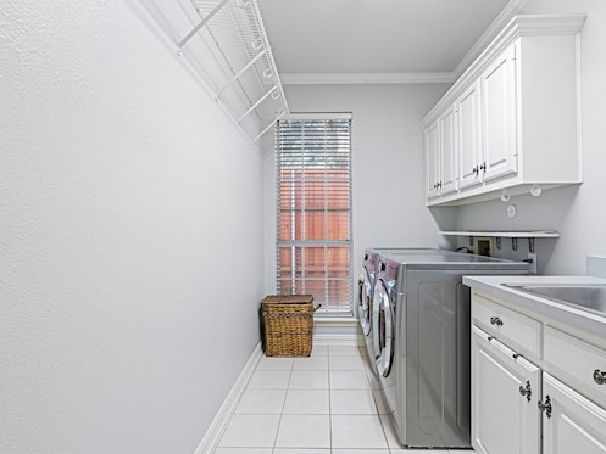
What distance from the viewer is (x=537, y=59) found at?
1770 mm

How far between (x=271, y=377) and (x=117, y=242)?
6.95ft

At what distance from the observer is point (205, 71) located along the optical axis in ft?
6.14

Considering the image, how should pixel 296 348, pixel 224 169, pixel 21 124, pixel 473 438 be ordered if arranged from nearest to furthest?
pixel 21 124 < pixel 473 438 < pixel 224 169 < pixel 296 348

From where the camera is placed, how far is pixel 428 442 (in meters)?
1.89

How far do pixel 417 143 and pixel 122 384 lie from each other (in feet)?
10.7

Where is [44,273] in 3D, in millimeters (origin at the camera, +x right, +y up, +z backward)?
(-532, -96, -798)

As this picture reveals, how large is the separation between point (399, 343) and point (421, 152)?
2230 millimetres

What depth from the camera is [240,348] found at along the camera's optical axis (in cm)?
270

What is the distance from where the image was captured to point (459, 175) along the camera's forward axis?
8.61ft

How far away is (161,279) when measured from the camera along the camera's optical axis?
53.7 inches

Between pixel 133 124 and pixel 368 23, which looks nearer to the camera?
pixel 133 124

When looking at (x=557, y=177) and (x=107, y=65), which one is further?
(x=557, y=177)

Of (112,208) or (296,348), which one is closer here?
(112,208)

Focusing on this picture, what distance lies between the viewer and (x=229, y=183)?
95.1 inches

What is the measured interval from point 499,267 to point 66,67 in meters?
1.98

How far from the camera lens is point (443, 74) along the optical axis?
3523 millimetres

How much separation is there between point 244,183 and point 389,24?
5.15 ft

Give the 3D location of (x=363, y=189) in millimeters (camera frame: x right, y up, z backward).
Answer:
(597, 367, -3625)

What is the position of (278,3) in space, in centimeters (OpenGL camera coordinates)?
(-16, 147, -248)

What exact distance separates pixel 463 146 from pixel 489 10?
0.95 m

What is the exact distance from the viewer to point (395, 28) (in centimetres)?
275

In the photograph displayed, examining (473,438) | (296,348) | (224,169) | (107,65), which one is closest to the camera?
(107,65)
